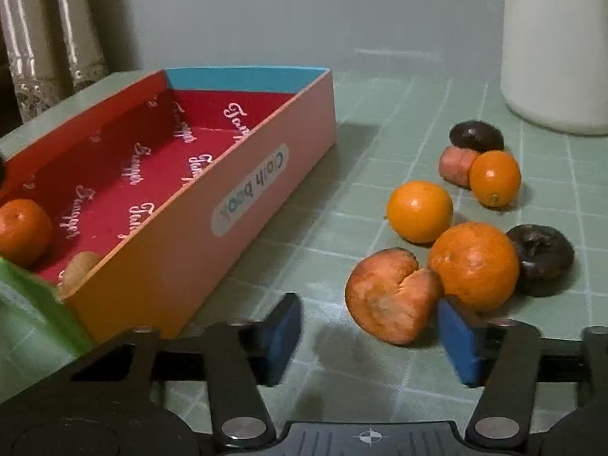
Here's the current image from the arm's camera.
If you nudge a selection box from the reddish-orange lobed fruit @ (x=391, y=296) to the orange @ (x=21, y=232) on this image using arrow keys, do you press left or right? Left.
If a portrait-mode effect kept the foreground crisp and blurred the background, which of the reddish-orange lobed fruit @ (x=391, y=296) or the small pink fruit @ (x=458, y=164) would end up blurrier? The small pink fruit.
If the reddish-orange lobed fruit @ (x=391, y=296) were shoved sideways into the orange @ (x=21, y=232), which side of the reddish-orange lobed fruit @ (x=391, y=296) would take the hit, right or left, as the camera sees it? Left.
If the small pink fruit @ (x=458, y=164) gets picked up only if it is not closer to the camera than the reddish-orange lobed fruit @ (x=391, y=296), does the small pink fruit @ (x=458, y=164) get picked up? Yes.
